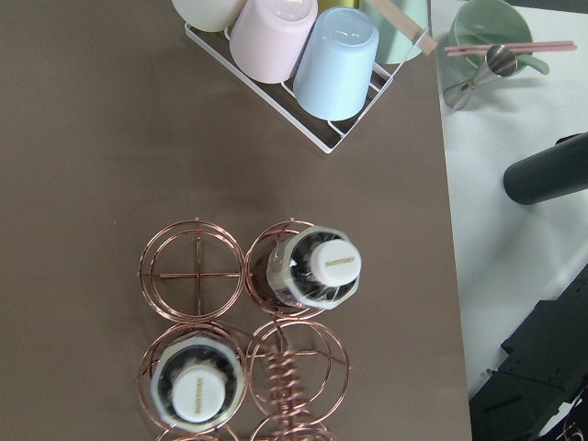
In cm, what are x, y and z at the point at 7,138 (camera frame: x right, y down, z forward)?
(-30.6, -9.1, 45.4)

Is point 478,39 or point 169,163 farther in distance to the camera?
point 478,39

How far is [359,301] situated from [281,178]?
0.170 metres

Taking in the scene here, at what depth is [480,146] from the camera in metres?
0.671

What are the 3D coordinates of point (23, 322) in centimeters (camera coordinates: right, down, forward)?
(-27.3, 10.0, 42.8)

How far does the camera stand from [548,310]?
605 mm

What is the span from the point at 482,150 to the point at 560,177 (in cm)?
13.3

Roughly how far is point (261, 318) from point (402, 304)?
0.548 ft

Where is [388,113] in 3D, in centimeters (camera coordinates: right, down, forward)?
(11.8, -13.9, 54.1)

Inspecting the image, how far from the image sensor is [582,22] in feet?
2.470

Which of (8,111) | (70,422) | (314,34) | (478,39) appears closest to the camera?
(314,34)

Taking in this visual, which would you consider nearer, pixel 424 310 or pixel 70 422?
pixel 70 422

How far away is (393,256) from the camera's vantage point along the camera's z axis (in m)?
0.511

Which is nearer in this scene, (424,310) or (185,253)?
(185,253)

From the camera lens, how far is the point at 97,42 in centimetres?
48.9

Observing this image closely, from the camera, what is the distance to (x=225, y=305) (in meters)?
0.466

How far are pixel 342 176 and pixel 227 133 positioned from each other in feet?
0.477

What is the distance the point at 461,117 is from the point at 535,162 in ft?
0.429

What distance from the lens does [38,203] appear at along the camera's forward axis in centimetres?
44.9

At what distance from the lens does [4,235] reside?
0.438 meters

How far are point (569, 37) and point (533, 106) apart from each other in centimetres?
16.2

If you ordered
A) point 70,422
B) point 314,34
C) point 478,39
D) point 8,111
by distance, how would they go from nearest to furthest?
point 314,34
point 70,422
point 8,111
point 478,39

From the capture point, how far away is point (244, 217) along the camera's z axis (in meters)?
0.487
